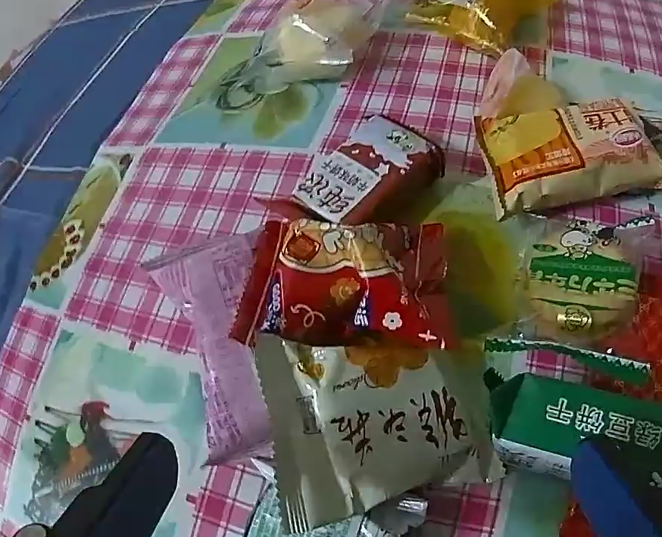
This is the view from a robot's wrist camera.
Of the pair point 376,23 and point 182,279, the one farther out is point 376,23.
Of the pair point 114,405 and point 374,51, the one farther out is point 374,51.
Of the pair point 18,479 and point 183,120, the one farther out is point 183,120.
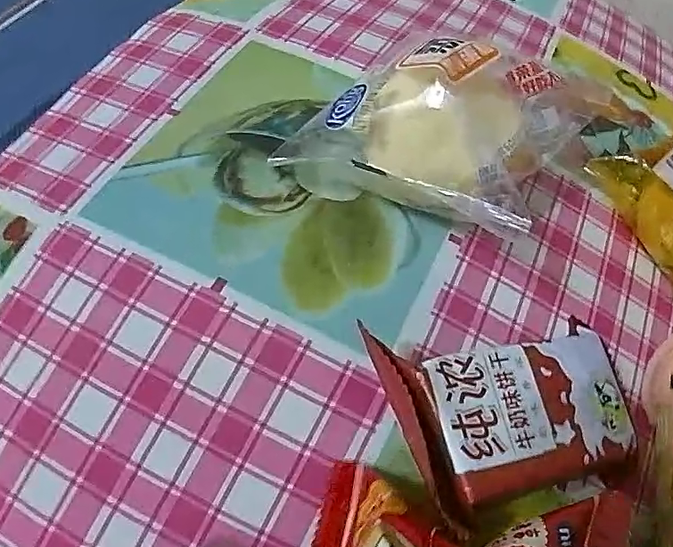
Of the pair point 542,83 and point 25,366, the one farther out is point 542,83.
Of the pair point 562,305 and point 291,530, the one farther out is point 562,305.
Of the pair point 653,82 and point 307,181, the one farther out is point 653,82.
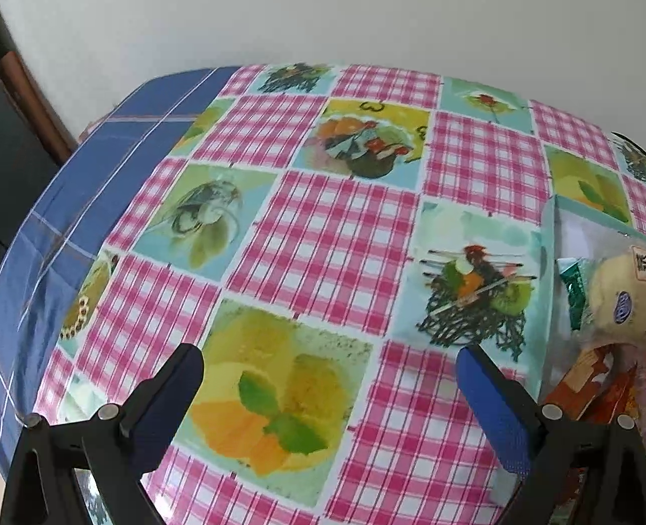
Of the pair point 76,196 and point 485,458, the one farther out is point 76,196.
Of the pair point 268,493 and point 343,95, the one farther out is point 343,95.
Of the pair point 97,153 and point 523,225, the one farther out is point 97,153.
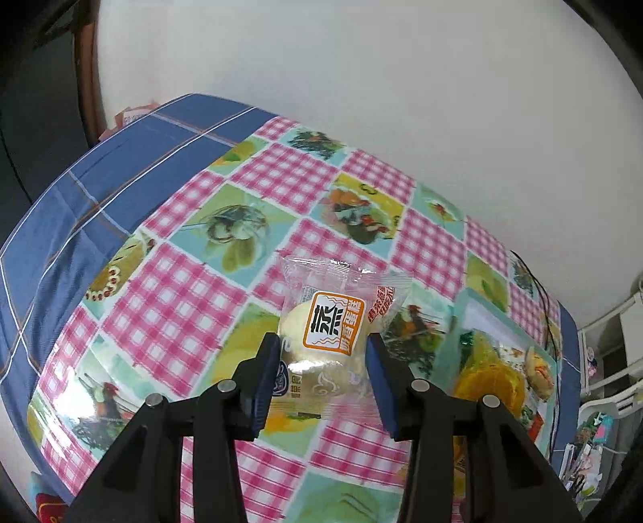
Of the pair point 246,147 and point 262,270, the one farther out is point 246,147.
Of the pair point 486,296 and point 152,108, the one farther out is point 152,108.
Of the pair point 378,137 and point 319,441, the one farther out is point 378,137.
